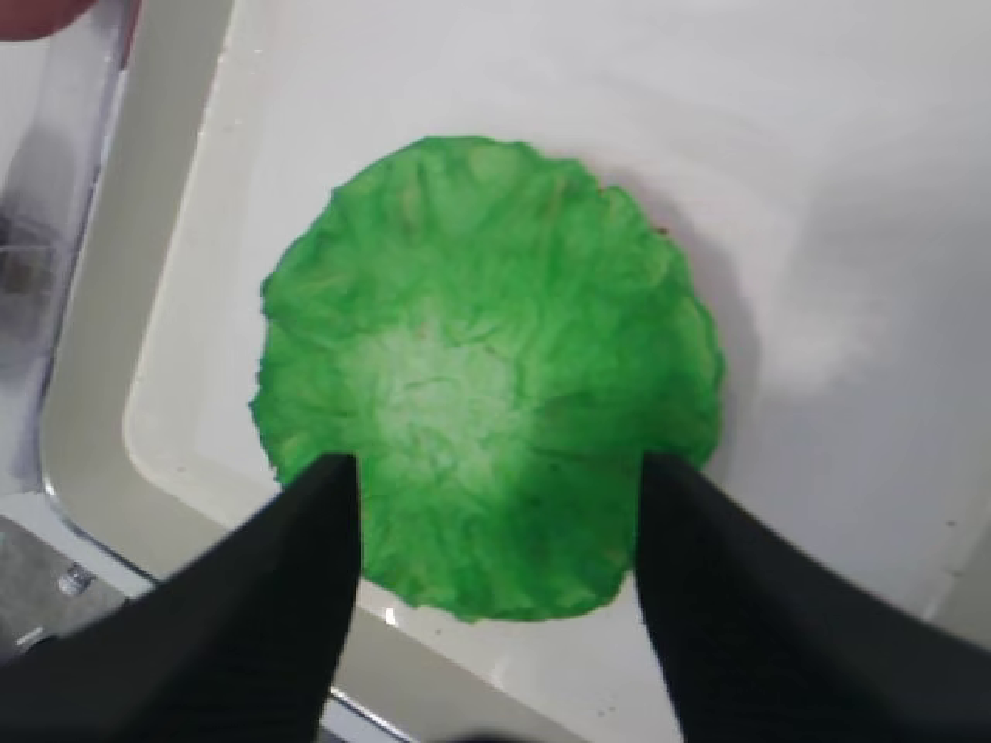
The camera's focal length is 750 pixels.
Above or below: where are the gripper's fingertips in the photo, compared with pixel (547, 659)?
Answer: above
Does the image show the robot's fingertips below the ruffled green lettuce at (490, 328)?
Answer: yes
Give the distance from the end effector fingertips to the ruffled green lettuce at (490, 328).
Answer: 7.0 centimeters
